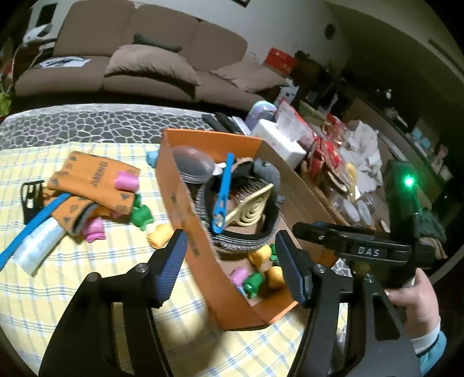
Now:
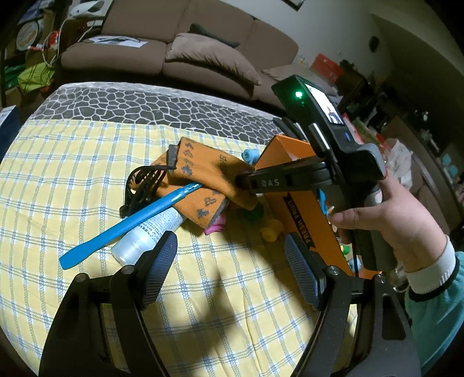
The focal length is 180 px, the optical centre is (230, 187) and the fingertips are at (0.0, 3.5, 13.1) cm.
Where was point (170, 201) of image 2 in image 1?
[48, 212]
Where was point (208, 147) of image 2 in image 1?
[93, 156]
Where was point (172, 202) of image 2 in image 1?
[49, 212]
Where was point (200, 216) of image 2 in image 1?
[66, 223]
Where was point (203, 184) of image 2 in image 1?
[71, 193]
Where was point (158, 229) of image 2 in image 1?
[41, 237]
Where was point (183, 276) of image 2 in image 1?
[63, 280]
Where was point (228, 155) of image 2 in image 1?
[111, 161]
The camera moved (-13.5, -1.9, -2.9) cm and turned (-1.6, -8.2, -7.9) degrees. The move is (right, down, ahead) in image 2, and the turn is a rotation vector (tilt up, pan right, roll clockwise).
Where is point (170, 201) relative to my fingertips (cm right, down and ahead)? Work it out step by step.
Match in image 1: (48, 212)
Lens distortion: too large to triangulate
Depth by eye ≈ 18.6 cm
Right of the camera ≈ -6.5 cm
Down from the camera ≈ 1.6 cm
Offset = (right, down, depth) - fingertips = (-6.5, 1.6, 18.6) - (0.0, 3.5, 13.1) = (-6.5, -1.9, 5.5) cm
Is that point where the fingertips would close? no
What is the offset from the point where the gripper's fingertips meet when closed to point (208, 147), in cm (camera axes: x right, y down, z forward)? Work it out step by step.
Match in image 1: (93, 156)
Lens distortion: too large to triangulate
Depth by eye ≈ 26.3 cm
Right of the camera ≈ -3.4 cm
Down from the camera ≈ -6.0 cm
Offset = (right, down, depth) - fingertips = (-3.4, -6.0, 26.3) - (0.0, 3.5, 13.1) = (-3.4, -9.5, 13.2) cm
Is that point where the fingertips would close? no
